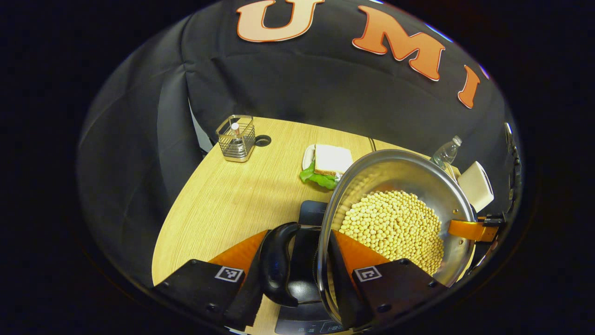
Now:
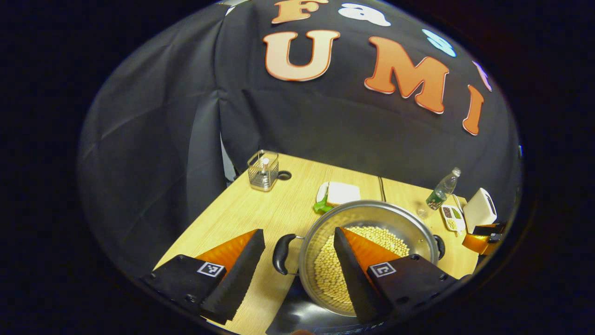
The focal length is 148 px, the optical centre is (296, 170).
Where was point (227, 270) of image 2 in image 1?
on the gripper
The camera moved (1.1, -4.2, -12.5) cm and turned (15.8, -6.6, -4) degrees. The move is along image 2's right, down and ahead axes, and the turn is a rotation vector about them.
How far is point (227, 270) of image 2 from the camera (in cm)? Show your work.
Same point in image 1: it moves with the camera, so can't triangulate
Estimated depth ≈ 6.8 cm
